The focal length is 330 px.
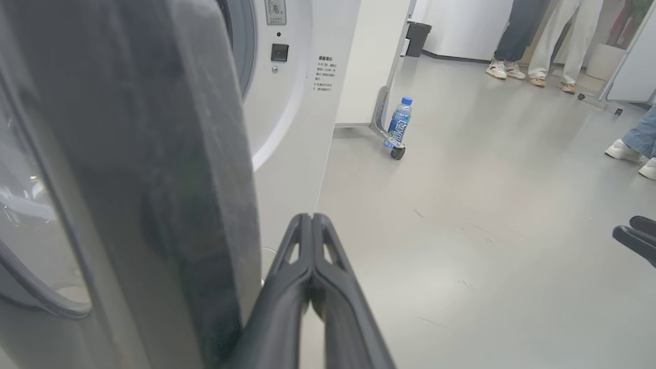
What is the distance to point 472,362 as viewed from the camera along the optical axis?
63.8cm

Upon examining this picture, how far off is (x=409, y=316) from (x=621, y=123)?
97.76 inches

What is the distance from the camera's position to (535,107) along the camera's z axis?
90.05 inches

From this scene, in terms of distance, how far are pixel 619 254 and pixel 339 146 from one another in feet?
3.098

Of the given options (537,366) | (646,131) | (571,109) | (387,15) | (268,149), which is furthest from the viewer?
(571,109)

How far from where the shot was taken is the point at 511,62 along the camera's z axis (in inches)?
120.34

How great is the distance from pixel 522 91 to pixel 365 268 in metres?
2.478

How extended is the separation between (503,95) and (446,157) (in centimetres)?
137.7

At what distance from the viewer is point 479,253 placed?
3.003 ft

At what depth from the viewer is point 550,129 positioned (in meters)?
1.948

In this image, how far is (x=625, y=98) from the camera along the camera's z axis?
2.696m

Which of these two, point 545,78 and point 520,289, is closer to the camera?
point 520,289

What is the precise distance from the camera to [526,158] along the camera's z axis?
5.034 feet

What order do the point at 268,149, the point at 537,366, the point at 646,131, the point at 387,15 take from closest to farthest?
the point at 268,149 < the point at 537,366 < the point at 387,15 < the point at 646,131

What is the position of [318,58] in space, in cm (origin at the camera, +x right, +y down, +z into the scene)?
(-1.2, -15.8, 41.7)

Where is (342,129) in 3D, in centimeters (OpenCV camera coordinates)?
(6.1, -23.4, 143.8)

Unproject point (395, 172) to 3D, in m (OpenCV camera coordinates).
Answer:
(0.238, -0.042, 1.207)

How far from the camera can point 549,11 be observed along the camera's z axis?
8.596 feet

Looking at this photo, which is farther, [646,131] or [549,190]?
[646,131]

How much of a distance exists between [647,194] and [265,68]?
5.870ft

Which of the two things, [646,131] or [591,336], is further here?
[646,131]

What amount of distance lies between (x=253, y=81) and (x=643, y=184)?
1.876 m

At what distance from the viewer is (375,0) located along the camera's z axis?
1081 mm
